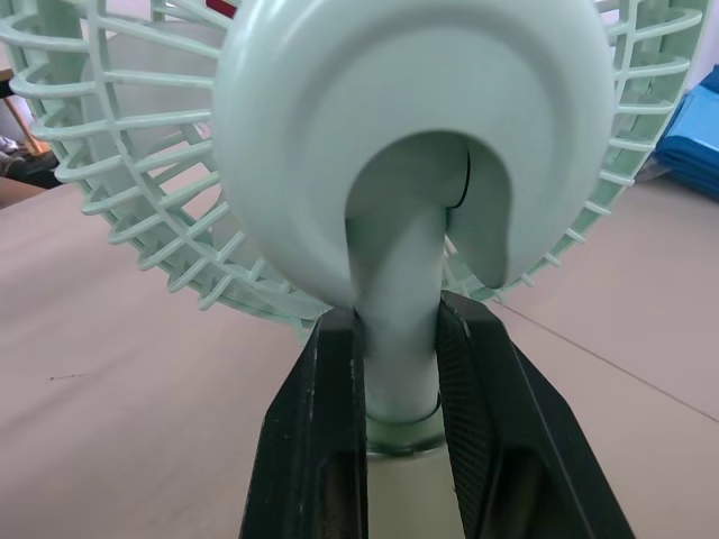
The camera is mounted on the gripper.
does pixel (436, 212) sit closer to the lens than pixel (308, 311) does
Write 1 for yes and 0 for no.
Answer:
1
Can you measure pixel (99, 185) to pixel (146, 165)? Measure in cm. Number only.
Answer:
1.0
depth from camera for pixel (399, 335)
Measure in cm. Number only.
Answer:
8.5
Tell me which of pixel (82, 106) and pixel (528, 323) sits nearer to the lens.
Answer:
pixel (82, 106)
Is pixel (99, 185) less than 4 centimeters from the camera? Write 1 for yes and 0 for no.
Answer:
0
